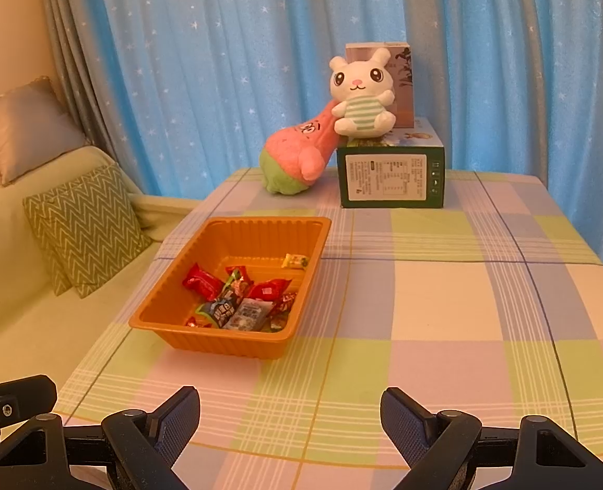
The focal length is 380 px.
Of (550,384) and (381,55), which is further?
(381,55)

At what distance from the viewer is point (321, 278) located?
0.591 metres

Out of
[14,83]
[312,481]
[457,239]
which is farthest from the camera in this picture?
[14,83]

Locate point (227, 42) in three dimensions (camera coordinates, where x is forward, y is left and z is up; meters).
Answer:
(1.092, 0.221, 0.641)

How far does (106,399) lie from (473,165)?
3.350ft

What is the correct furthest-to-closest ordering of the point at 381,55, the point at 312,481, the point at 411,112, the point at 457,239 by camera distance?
the point at 411,112 > the point at 381,55 > the point at 457,239 > the point at 312,481

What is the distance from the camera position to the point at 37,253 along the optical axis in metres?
1.211

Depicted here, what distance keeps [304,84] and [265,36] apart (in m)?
0.187

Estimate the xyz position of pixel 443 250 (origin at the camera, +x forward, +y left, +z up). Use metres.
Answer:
(0.618, -0.234, -0.004)

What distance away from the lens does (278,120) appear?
115.3cm

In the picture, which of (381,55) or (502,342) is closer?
(502,342)

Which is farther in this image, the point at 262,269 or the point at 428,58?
the point at 428,58

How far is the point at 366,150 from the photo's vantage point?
71.1 centimetres

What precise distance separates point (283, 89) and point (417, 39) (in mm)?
423

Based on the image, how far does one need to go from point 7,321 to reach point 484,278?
1.473m

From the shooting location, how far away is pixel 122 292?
1.207 meters

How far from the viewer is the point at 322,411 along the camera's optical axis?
0.387 m

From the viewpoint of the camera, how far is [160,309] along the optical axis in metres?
0.499

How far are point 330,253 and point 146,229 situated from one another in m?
1.088

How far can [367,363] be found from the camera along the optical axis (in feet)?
1.436

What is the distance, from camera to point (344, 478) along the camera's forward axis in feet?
1.038

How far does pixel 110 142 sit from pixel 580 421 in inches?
69.87

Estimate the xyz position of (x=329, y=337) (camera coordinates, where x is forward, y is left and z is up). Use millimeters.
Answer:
(482, -36, -116)
